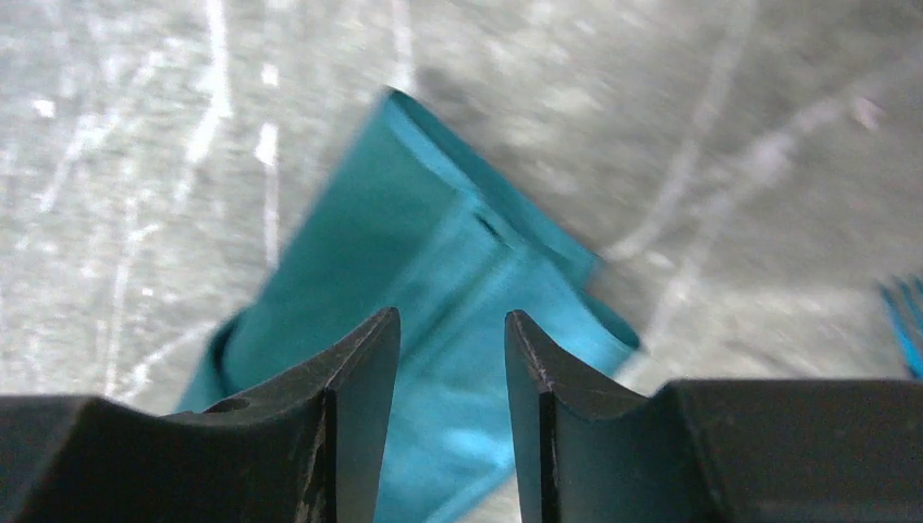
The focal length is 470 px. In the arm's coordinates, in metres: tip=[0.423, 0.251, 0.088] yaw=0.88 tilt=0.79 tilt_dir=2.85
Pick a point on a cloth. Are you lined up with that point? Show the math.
Cloth: pixel (425, 239)
Going straight down, the gripper lands at: (505, 284)
Offset right in the image ~ -0.035 m
Offset up in the image ~ 0.018 m
Image right, in the arm's axes = (cos(yaw), sin(yaw)) = (cos(0.88), sin(0.88)) = (0.637, 0.771)
Image up, in the arm's axes = (-sin(yaw), cos(yaw)) = (-0.771, 0.637)
Move = offset right * image right + offset up * image up = -0.035 * (0.637, 0.771) + 0.018 * (-0.771, 0.637) = (-0.036, -0.016) m
Target = tip + move = (0.423, 0.251) + (-0.036, -0.016) = (0.387, 0.235) m
Distance to move = sqrt((-0.036)**2 + (-0.016)**2) = 0.039 m
Lined up (within 0.02 m)? 0.039 >= 0.02, so no
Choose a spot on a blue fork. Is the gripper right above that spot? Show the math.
Blue fork: pixel (901, 294)
Going straight down, the gripper lands at: (505, 284)
Offset right in the image ~ 0.143 m
Offset up in the image ~ 0.001 m
Image right, in the arm's axes = (cos(yaw), sin(yaw)) = (cos(0.88), sin(0.88)) = (0.637, 0.771)
Image up, in the arm's axes = (-sin(yaw), cos(yaw)) = (-0.771, 0.637)
Move = offset right * image right + offset up * image up = 0.143 * (0.637, 0.771) + 0.001 * (-0.771, 0.637) = (0.090, 0.111) m
Target = tip + move = (0.423, 0.251) + (0.090, 0.111) = (0.513, 0.362) m
Distance to move = sqrt(0.090**2 + 0.111**2) = 0.143 m
Lined up (within 0.02 m)? 0.143 >= 0.02, so no
